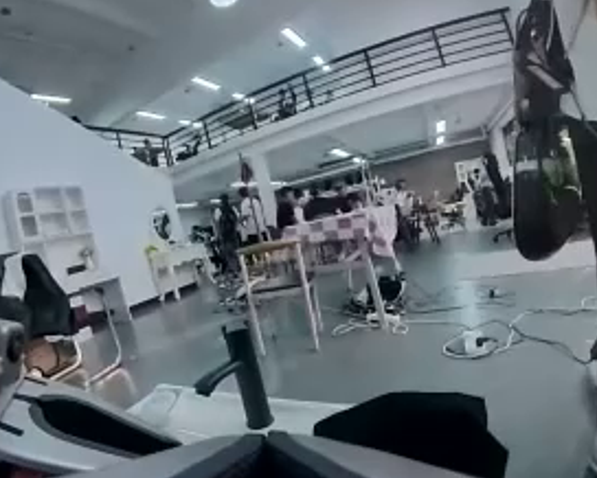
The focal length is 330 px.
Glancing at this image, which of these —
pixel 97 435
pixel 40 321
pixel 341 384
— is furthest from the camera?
pixel 40 321

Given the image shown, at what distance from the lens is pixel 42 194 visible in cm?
337.5

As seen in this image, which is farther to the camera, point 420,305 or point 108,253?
point 108,253

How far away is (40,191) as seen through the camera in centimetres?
334.3

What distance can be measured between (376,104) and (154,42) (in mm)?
4885

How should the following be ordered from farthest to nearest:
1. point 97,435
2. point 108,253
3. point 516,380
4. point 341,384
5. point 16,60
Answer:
point 16,60 > point 108,253 > point 341,384 > point 516,380 > point 97,435

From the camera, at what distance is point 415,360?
1578 millimetres

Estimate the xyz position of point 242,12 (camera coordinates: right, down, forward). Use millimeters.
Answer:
(-1025, -4622, 6036)

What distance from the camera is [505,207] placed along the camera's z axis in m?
3.97

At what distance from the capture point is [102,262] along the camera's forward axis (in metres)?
4.06

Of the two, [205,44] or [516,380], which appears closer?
[516,380]

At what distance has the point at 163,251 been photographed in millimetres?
5101

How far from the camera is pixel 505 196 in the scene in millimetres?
3951

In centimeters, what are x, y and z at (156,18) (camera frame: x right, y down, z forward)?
(-276.1, -459.0, 582.4)

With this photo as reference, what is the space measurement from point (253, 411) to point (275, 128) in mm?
6469

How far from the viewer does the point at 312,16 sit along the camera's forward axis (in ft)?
20.08

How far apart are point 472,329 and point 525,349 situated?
36.3 cm

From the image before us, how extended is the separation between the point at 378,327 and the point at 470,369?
791mm

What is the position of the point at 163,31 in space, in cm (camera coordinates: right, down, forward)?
(-275.0, -449.0, 617.9)

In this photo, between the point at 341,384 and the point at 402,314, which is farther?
the point at 402,314

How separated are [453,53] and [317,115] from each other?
8.889 feet

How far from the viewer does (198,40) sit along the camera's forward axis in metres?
6.50

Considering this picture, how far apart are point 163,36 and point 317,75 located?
11.138 feet
